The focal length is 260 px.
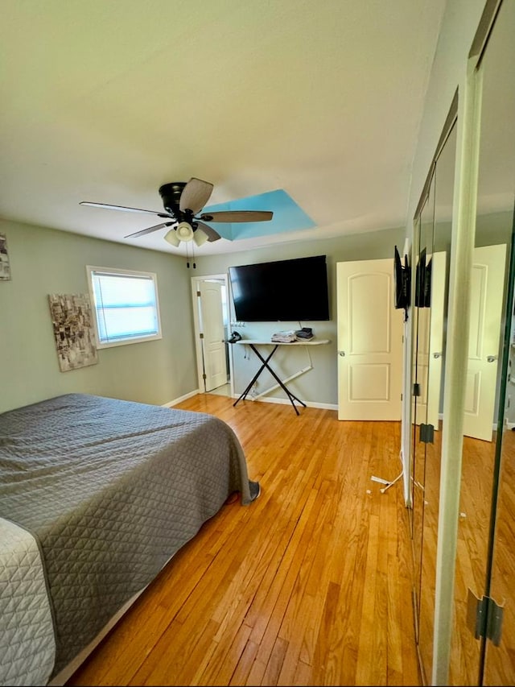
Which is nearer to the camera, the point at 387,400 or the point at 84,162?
the point at 84,162

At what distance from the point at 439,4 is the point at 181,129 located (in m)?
1.04

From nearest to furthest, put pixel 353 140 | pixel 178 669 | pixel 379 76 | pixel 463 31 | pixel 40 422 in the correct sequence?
pixel 178 669 → pixel 463 31 → pixel 379 76 → pixel 353 140 → pixel 40 422

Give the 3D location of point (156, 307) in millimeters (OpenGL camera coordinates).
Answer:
(-1472, 528, -3787)

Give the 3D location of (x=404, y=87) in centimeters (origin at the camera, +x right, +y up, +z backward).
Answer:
(60, 105, -106)

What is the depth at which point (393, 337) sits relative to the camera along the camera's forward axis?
2941 mm

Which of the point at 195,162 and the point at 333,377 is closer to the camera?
the point at 195,162

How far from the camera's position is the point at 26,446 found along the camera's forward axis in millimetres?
1659

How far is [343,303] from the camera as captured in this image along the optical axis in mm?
3080

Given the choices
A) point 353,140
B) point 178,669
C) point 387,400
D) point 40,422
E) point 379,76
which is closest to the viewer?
point 178,669

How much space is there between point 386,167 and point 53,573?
2600 mm

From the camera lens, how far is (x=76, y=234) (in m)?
2.81

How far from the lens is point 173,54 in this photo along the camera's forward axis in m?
0.90

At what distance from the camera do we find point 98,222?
2459 mm

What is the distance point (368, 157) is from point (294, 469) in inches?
93.3

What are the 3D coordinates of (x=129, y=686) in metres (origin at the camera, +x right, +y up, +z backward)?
(-0.20, -0.54, -0.41)

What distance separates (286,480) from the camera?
2.15 metres

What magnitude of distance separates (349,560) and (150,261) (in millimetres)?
3817

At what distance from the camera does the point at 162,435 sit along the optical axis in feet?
5.50

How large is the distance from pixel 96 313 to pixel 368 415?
3454mm

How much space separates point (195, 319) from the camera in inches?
176

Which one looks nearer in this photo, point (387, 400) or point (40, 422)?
point (40, 422)

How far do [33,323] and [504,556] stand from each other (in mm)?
3493
